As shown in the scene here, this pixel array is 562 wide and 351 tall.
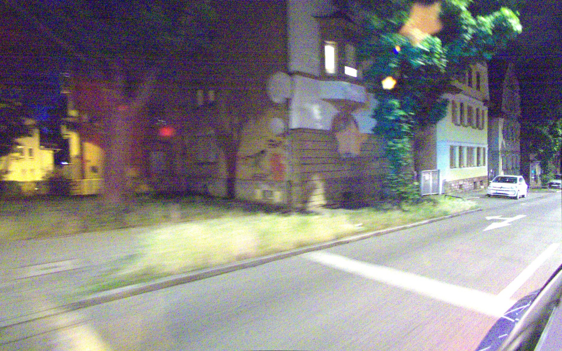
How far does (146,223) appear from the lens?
7.41 meters

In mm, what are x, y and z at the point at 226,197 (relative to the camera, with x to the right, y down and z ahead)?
(-2376, 1173, 13703)

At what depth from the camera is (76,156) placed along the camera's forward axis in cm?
1855

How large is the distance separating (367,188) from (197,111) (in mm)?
10498

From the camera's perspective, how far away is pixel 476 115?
23647mm

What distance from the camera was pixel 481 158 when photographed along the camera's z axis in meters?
23.8

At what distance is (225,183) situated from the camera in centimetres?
1480

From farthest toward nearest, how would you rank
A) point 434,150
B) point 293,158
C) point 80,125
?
point 434,150 > point 80,125 > point 293,158

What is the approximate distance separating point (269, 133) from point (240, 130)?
223 cm

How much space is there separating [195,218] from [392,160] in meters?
6.78

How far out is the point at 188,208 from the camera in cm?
925

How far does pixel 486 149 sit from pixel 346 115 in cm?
1948

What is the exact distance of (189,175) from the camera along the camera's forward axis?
18300 millimetres

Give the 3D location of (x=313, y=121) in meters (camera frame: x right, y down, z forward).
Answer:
(1.38, -1.87, 11.16)

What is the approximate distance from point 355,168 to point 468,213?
4.53m

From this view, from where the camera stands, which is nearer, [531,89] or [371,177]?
[371,177]

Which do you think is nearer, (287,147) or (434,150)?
(287,147)

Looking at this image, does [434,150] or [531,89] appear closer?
[434,150]

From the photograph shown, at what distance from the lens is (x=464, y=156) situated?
2131 cm

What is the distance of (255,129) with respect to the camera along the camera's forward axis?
1274 cm

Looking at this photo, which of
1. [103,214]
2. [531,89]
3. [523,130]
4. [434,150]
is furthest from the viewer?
[523,130]

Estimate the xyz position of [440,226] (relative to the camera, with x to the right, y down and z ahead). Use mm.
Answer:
(4574, 1483, 8167)

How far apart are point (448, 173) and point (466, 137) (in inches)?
161
